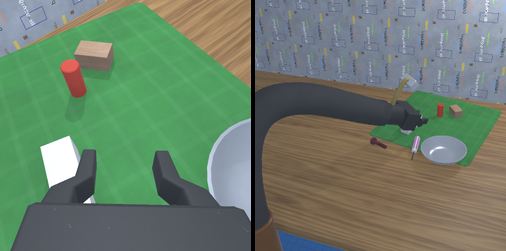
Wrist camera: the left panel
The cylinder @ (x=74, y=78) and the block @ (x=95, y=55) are 0.05 m apart.
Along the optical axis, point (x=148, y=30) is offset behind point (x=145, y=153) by 0.10 m.
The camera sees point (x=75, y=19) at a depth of 0.34 m.
